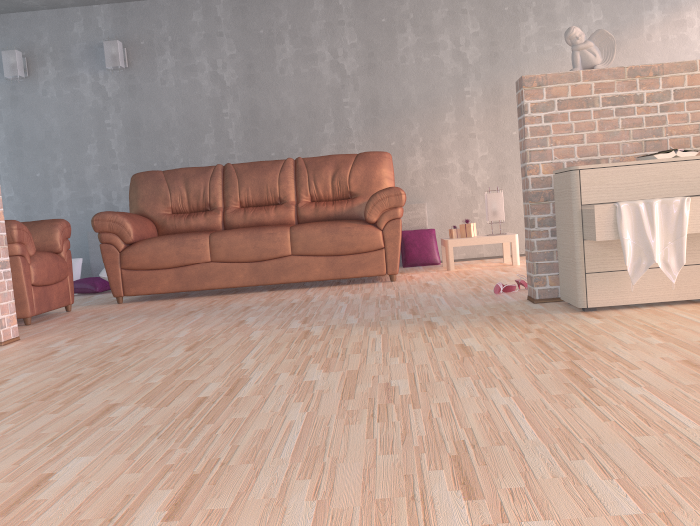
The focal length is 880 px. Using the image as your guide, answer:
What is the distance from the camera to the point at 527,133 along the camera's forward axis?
411 centimetres

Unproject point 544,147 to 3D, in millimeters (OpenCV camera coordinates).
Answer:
(900, -533, 4111)

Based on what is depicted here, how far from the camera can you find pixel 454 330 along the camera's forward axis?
349 centimetres

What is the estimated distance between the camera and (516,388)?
7.62ft

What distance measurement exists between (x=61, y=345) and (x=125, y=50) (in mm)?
4364

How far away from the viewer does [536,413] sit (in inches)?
80.0

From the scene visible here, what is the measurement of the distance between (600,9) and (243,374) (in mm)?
5915

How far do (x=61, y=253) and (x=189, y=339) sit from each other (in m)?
2.26

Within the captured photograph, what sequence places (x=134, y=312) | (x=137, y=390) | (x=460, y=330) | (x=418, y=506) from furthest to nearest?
1. (x=134, y=312)
2. (x=460, y=330)
3. (x=137, y=390)
4. (x=418, y=506)

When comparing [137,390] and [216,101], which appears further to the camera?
[216,101]

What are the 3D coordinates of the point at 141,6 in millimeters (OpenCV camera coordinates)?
(-1809, -2215, 7772)

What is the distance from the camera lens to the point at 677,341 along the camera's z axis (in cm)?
282

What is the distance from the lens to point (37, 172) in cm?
789

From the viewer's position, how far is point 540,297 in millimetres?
4151

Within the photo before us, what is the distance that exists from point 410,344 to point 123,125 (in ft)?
17.5

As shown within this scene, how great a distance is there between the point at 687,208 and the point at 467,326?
0.97 metres

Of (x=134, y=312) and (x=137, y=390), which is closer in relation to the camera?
(x=137, y=390)

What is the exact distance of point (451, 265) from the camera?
6.68 m

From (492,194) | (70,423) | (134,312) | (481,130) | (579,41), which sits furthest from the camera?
(481,130)

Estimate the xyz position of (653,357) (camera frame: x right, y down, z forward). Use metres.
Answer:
(0.89, 0.28, 2.59)

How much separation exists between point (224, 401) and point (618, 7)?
6327 millimetres

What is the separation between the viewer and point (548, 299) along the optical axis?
4.15 m

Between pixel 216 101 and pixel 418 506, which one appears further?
pixel 216 101
